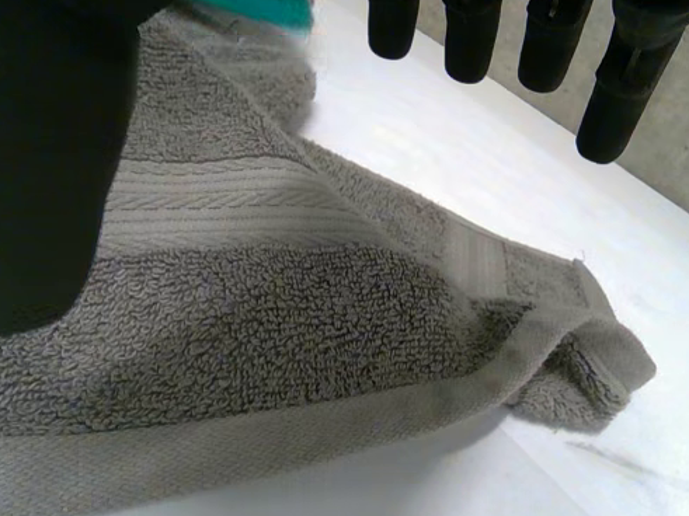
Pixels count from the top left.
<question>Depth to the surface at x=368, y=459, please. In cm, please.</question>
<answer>roughly 16.7 centimeters</answer>
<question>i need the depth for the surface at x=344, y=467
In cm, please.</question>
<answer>roughly 16.1 centimeters</answer>
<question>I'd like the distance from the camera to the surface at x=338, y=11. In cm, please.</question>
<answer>roughly 66.8 centimeters</answer>
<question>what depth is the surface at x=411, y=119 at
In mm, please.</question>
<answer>roughly 481 millimeters</answer>
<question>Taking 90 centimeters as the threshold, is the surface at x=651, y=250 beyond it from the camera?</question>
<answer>no</answer>
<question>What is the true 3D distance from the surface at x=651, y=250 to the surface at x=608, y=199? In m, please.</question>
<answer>roughly 0.082 meters</answer>
